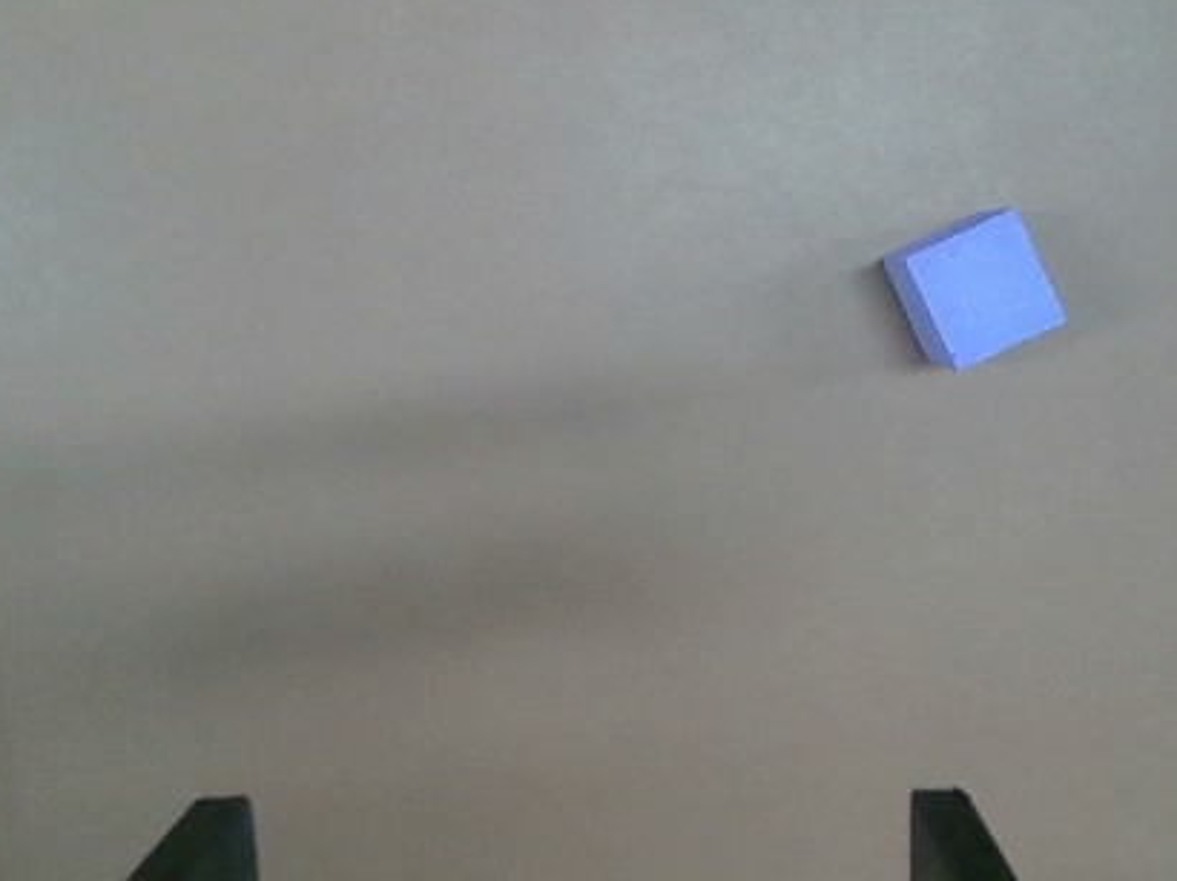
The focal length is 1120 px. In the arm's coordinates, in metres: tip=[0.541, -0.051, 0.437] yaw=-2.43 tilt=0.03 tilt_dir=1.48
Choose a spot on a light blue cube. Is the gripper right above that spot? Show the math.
Light blue cube: at (971, 282)
Going straight down, the gripper lands at: (653, 401)
Gap right in the image ≈ 0.156 m
Gap up in the image ≈ 0.064 m
Image right, in the arm's axes = (cos(yaw), sin(yaw)) = (cos(-2.43), sin(-2.43)) = (-0.757, -0.653)
Image up, in the arm's axes = (-sin(yaw), cos(yaw)) = (0.653, -0.757)
Move = gap right · image right + gap up · image up = 0.156 · (-0.757, -0.653) + 0.064 · (0.653, -0.757) = (-0.076, -0.150) m
Target = tip + move = (0.541, -0.051) + (-0.076, -0.150) = (0.465, -0.201) m
Distance to move = √((-0.076)² + (-0.150)²) = 0.168 m
Lined up (within 0.02 m)? 0.168 ≥ 0.02, so no
